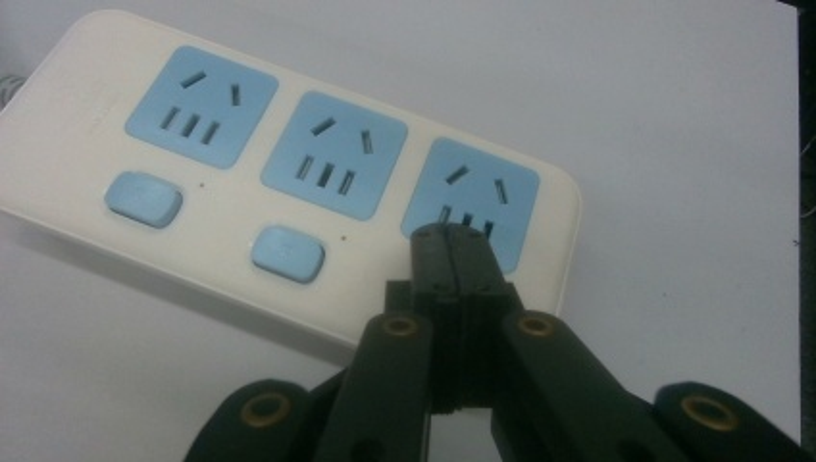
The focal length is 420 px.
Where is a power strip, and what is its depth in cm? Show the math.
Position in the image: (216, 168)
Edges: (245, 305), (326, 84)
Size in the image = √((326 − 245)² + (305 − 84)²) = 235 px
True size ≈ 6.9 cm
Depth = focal length × true size / size in the image = 420 × 6.9 / 235 = 12.3 cm
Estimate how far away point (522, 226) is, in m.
0.12
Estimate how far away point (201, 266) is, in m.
0.11
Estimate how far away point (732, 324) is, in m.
0.15
